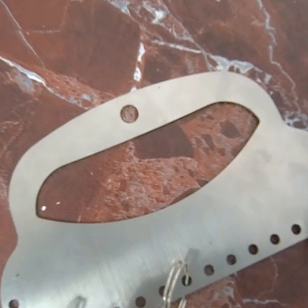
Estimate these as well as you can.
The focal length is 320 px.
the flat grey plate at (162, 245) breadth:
84 millimeters
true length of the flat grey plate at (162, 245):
138 millimeters
